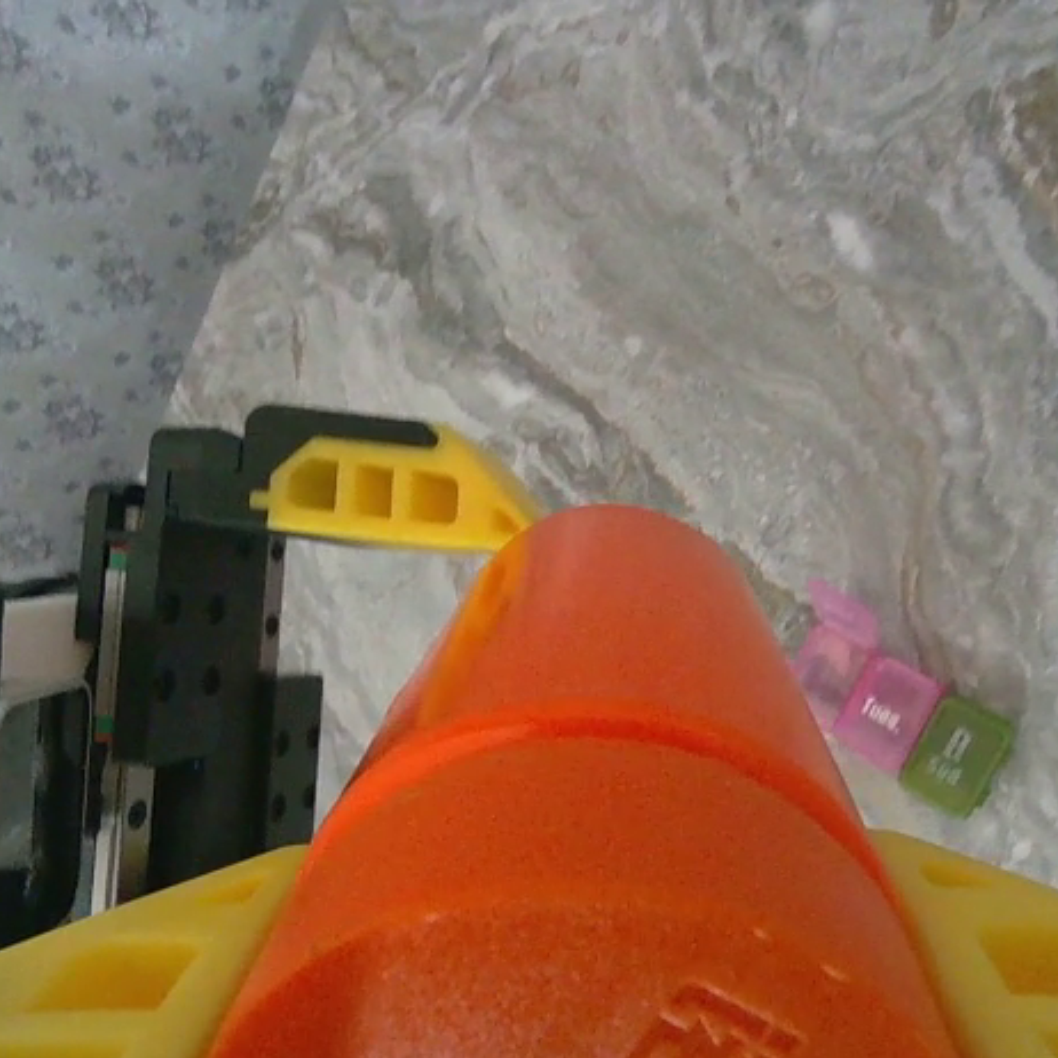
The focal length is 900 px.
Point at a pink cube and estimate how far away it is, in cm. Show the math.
Pixel: (894, 699)
Opposite edges: (861, 754), (911, 669)
Size in the image = sqrt((911 - 861)^2 + (754 - 669)^2) = 99 px
Real size: about 3.9 cm
Distance from the camera = focal length * real size / size in the image = 900 * 3.9 / 99 = 35.5 cm
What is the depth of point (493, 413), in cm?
50.3
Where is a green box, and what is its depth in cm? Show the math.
Pixel: (965, 745)
Opposite edges: (934, 802), (984, 707)
Size in the image = sqrt((984 - 934)^2 + (802 - 707)^2) = 107 px
Real size: about 4.0 cm
Distance from the camera = focal length * real size / size in the image = 900 * 4.0 / 107 = 33.6 cm
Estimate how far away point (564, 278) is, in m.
0.483
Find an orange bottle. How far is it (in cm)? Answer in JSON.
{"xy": [594, 875], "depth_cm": 5.2}
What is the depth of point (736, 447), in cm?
41.9
